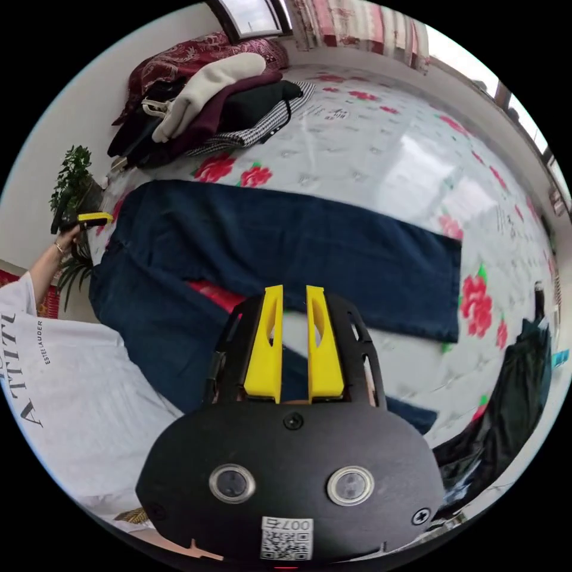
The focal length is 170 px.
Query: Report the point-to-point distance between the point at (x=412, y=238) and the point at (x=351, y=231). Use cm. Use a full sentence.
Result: The vector from the point at (x=412, y=238) to the point at (x=351, y=231) has a length of 12.3 cm.
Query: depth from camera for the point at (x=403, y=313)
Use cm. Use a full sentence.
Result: The distance between the camera and the point at (x=403, y=313) comes out to 24.1 cm.
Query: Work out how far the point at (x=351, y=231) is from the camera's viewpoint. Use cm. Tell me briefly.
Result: The point at (x=351, y=231) sits 27.7 cm from the camera.
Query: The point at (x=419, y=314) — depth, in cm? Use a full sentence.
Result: The point at (x=419, y=314) has a depth from the camera of 23.6 cm.
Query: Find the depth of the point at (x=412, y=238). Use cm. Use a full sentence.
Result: From the lens, the point at (x=412, y=238) is about 25.7 cm away.
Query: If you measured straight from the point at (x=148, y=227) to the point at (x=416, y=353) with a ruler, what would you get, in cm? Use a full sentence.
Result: The real-world distance between the point at (x=148, y=227) and the point at (x=416, y=353) is approximately 70.3 cm.
